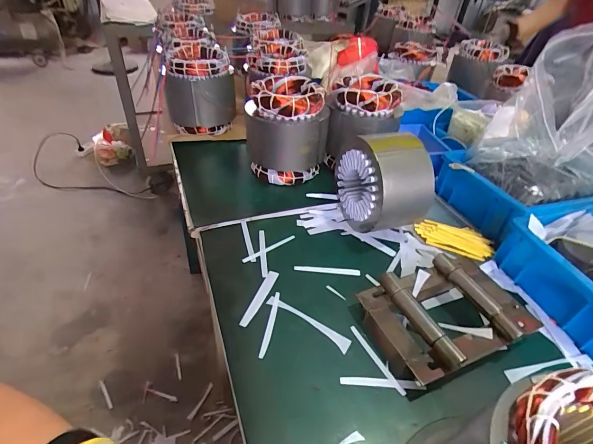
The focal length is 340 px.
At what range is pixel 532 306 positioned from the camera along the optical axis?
488 mm

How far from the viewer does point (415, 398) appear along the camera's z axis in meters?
0.38

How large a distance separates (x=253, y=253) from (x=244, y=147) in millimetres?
351

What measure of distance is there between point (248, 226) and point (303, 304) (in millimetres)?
180

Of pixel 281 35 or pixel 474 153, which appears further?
pixel 281 35

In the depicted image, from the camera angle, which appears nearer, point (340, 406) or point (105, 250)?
point (340, 406)

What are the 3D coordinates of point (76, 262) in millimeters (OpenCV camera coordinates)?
(-1034, 191, 1613)

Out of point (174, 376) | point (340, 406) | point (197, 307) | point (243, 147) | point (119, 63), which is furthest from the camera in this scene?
point (119, 63)

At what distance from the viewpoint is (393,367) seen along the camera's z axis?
0.41 meters

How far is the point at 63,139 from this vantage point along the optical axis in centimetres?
228.1

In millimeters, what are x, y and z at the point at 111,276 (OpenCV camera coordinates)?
(-811, 241, 1507)

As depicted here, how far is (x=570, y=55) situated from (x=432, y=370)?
601mm

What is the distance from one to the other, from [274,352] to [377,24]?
1.55m

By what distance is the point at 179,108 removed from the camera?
924 millimetres

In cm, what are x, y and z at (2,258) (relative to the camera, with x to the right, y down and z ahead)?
(-143.5, 18.0, 167.7)

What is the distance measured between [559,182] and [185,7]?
1248 mm

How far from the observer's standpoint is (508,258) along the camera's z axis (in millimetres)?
530

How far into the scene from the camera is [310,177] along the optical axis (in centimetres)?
67.7

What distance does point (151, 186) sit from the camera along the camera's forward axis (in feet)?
5.99

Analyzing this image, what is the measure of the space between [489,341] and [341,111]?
1.480 feet

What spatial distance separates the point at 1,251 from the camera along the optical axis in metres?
1.71

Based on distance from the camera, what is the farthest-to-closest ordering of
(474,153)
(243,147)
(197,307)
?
1. (197,307)
2. (243,147)
3. (474,153)

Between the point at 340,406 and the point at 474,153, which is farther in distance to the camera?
the point at 474,153
